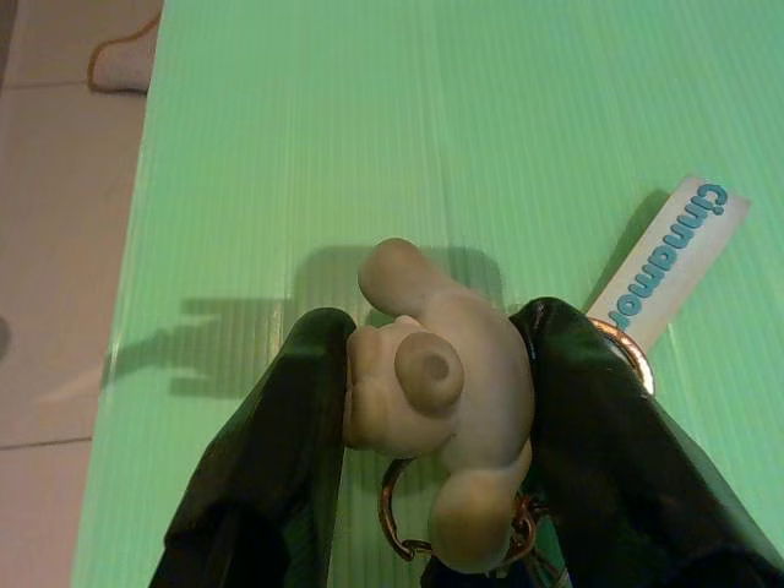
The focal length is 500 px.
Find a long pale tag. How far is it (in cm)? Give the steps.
Location: (701, 214)
Edges: (641, 238), (698, 280)
Size in the image = sqrt((698 - 641)**2 + (280 - 238)**2) = 71 px
Physical size ~ 1.6 cm
Depth = focal length * physical size / size in the image = 500 * 1.6 / 71 = 11.3 cm
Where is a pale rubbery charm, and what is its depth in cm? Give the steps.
Location: (439, 379)
Edges: (347, 400), (533, 411)
Size in the image = sqrt((533 - 347)**2 + (411 - 400)**2) = 186 px
Physical size ~ 3.2 cm
Depth = focal length * physical size / size in the image = 500 * 3.2 / 186 = 8.6 cm
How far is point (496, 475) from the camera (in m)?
0.08
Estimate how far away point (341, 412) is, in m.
0.08
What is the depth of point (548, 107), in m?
0.14
